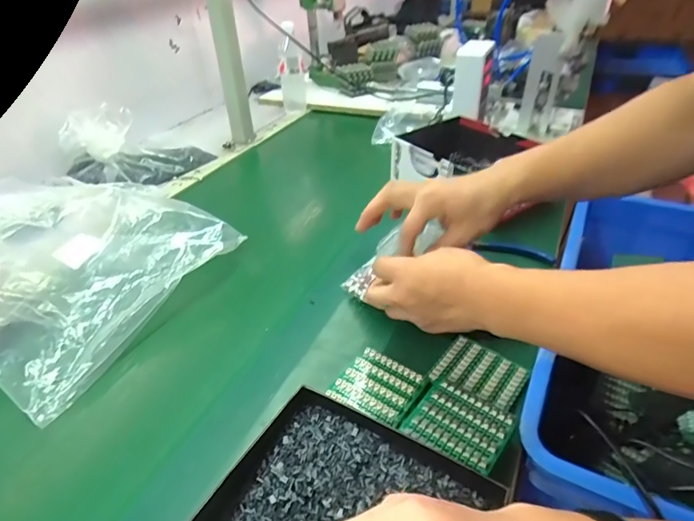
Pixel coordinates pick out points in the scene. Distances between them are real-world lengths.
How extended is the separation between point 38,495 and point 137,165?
672 millimetres

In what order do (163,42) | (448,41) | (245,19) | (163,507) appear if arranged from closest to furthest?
(163,507)
(163,42)
(245,19)
(448,41)

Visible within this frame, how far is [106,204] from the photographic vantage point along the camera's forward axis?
701mm

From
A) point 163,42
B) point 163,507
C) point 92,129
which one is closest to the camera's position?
point 163,507

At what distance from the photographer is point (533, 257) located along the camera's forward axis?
0.674 m

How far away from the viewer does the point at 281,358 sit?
524mm

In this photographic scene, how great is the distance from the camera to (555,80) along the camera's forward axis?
1.018 metres

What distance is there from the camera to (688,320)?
248 mm

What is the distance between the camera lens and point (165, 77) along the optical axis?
3.958 ft

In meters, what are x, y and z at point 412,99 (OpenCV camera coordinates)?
(0.167, -0.409, 1.134)

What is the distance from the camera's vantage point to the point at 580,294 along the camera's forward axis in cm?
31.6

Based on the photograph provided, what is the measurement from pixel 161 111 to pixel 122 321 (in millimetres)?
856

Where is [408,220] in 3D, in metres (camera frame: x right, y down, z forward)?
(0.069, -0.045, 0.507)

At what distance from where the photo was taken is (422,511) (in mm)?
232

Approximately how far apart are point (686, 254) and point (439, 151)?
0.494 metres

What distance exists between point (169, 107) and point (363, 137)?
54.6 centimetres

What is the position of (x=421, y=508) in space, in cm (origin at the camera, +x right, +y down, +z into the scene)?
(3.9, 13.0, 23.4)

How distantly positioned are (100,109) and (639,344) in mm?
1016

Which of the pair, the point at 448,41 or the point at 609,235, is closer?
the point at 609,235

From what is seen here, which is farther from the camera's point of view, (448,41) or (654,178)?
(448,41)

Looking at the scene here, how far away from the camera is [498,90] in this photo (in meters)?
1.105

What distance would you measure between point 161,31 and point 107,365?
0.975m

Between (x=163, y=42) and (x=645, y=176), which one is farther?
(x=163, y=42)
